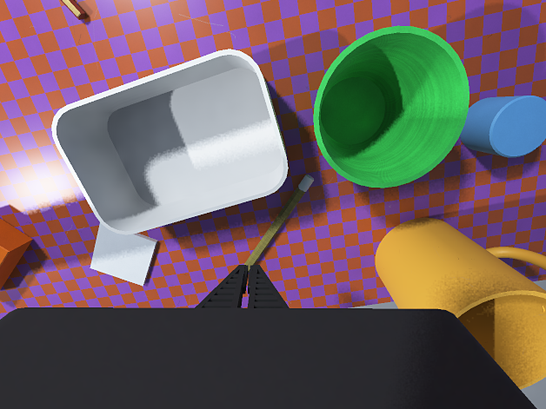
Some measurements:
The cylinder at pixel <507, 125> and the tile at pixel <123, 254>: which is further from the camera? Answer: the tile
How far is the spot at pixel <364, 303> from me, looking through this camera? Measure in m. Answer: about 0.295 m
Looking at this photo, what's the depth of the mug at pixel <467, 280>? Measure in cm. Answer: about 17.4 cm
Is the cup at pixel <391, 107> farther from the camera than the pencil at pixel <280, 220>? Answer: no
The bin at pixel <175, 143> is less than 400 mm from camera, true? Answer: yes
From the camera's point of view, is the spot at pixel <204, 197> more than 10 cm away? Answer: yes
